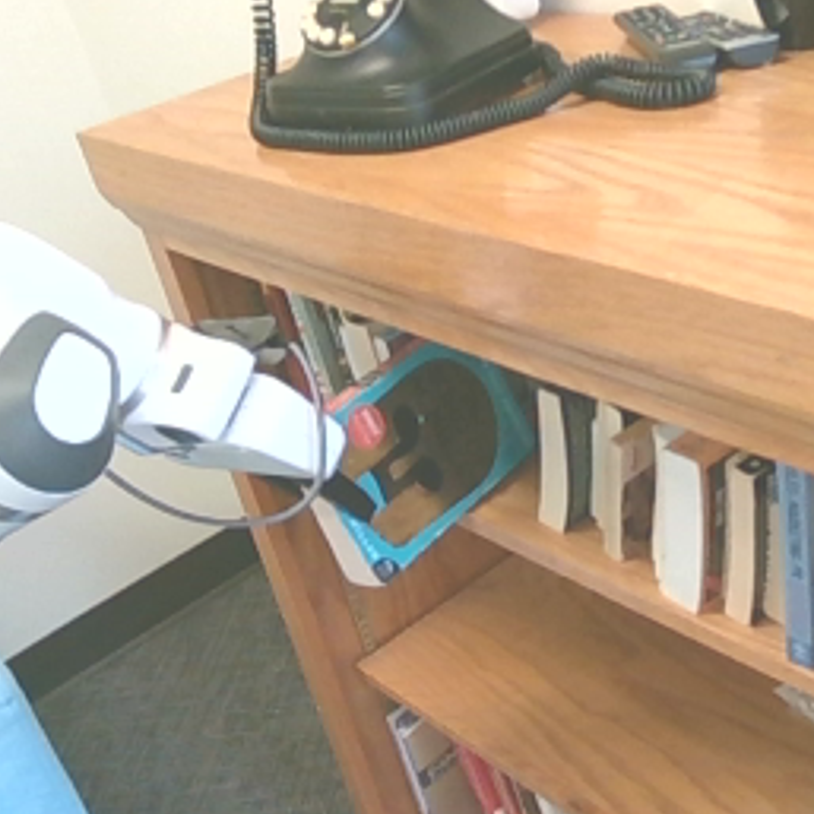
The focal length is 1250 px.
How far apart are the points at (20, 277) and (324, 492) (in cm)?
26.4
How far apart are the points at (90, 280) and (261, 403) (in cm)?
12.6
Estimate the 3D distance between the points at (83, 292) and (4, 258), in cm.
4.9
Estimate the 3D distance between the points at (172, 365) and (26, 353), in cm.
11.0
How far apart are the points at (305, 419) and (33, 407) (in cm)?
17.3
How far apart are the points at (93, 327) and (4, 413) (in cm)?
9.7
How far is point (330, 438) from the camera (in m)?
0.820
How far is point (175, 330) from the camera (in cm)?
81.0
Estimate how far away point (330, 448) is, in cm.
82.0
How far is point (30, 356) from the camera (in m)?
0.694
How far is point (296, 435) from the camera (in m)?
0.802
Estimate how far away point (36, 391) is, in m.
0.687
